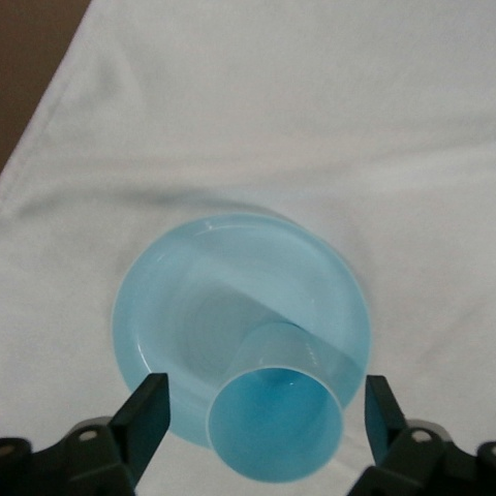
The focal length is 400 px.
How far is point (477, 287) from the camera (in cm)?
28.3
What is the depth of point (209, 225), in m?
0.27
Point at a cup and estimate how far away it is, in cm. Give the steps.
Position in the image: (275, 428)
Edge pixels: (248, 477), (317, 339)
Size in pixels = sqrt((317 - 248)^2 + (477 - 339)^2) = 154 px
Real size: about 10.0 cm
Depth = focal length * real size / size in pixels = 400 * 10.0 / 154 = 26.0 cm
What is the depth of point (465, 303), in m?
0.29
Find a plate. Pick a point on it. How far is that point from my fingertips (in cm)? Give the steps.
Where the fingertips would meet: at (266, 403), depth: about 16.4 cm
Plate: at (180, 301), depth: about 28.6 cm
Forward = object depth - fingertip depth = 28.6 - 16.4 = 12.2 cm
Right of the fingertips: about -6.9 cm
Down from the fingertips: about -2.7 cm
Total distance = sqrt(forward^2 + right^2 + down^2) = sqrt(12.2^2 + (-6.9)^2 + (-2.7)^2) = 14.3 cm
